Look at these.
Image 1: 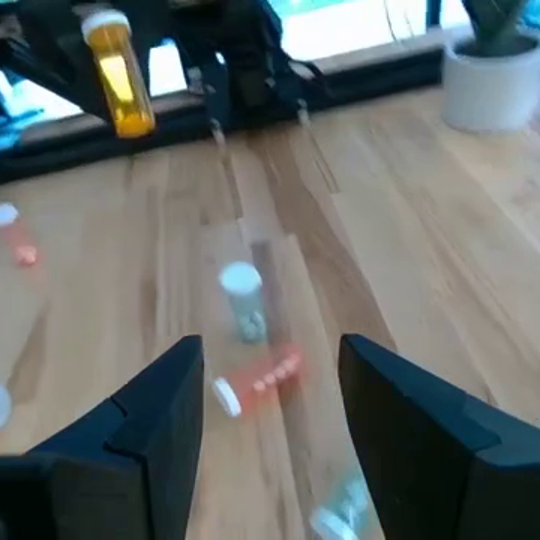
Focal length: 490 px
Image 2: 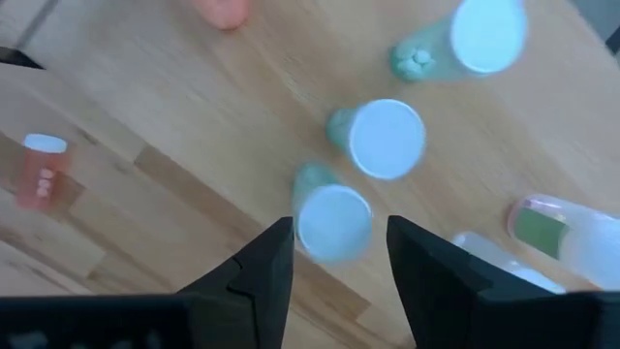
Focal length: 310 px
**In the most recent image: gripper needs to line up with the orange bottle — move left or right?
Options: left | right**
left

